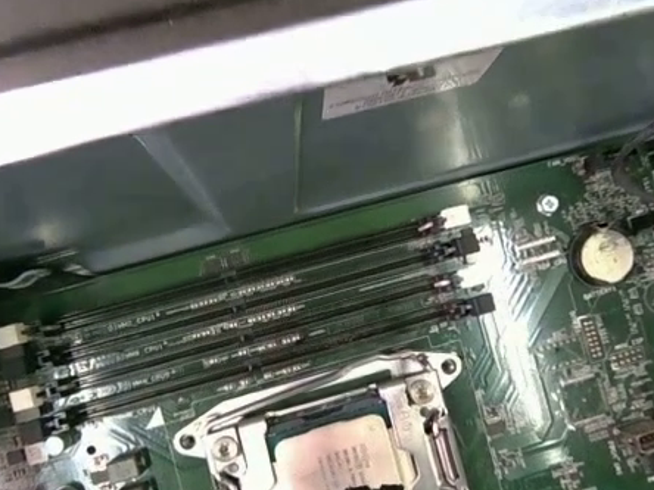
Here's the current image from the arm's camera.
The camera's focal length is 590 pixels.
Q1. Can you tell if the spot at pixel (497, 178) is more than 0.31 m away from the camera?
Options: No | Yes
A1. No

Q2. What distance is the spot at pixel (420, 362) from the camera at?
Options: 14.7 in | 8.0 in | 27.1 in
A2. 8.0 in

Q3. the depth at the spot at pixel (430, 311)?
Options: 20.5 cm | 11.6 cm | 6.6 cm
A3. 20.5 cm

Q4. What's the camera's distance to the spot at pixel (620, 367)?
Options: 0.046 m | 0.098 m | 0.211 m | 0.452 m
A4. 0.211 m

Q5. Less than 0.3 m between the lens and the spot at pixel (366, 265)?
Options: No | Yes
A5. Yes

